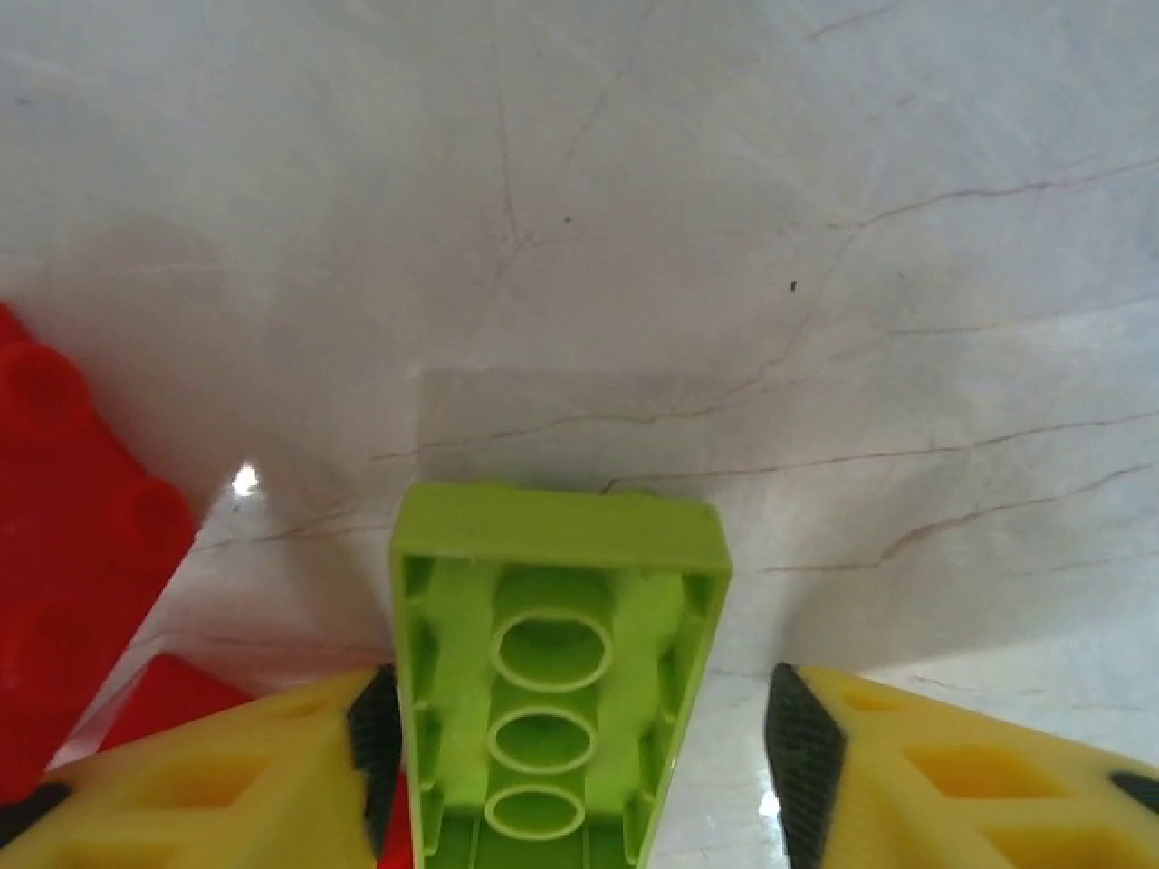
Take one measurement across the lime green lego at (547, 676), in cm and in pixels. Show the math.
Actual span ≈ 3.1 cm
Opposite edges: (401, 676), (699, 676)
Span in the image = 699 − 401 = 298 px
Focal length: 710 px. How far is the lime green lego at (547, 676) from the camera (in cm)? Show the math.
Depth = focal length × actual span ÷ span in the image = 710 × 3.1 ÷ 298 = 7.4 cm
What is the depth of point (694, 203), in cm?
6.1
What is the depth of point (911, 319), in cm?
6.7
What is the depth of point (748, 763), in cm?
10.7
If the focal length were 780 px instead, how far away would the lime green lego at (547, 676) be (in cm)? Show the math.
Depth = focal length × actual span ÷ span in the image = 780 × 3.1 ÷ 298 = 8.1 cm
